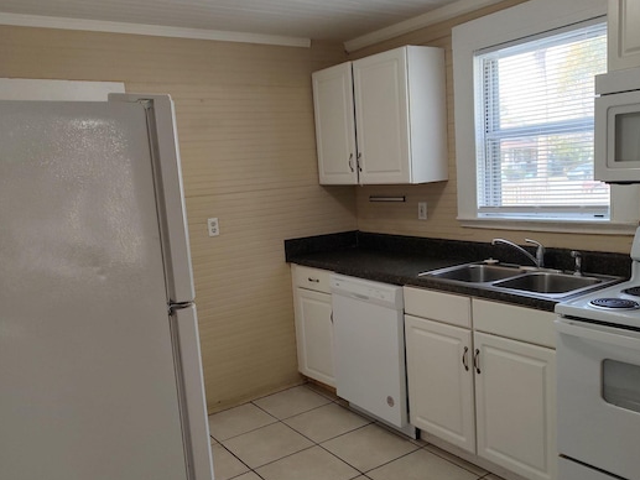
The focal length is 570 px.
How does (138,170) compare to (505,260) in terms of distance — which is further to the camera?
(505,260)

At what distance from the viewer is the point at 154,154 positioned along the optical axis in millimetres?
1222

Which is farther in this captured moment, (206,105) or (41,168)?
(206,105)

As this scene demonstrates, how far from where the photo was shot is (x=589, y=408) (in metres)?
2.02

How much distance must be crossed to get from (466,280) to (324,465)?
123 centimetres

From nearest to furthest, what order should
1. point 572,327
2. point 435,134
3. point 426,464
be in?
point 572,327
point 426,464
point 435,134

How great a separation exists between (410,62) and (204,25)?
1196mm

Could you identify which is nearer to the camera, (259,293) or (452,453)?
(452,453)

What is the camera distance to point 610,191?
2.57 metres

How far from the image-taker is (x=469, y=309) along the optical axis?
257 centimetres

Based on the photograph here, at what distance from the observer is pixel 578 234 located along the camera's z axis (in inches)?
108

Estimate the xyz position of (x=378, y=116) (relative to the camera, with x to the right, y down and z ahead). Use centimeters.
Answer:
(34, -72, 339)

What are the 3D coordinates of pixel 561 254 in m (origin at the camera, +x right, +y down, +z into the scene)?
(1.19, 0.07, 2.80)

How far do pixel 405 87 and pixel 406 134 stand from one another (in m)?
0.26

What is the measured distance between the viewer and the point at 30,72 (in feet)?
9.70

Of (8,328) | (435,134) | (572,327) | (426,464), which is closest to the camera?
(8,328)

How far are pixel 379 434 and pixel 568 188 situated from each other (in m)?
1.64

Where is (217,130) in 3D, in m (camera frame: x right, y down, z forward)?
(-0.63, -0.67, 3.54)

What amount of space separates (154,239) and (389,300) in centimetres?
191

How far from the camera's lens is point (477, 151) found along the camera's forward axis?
3.22m

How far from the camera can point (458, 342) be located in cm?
265

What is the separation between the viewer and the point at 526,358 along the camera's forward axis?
235 centimetres

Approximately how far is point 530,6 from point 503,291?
1.43m
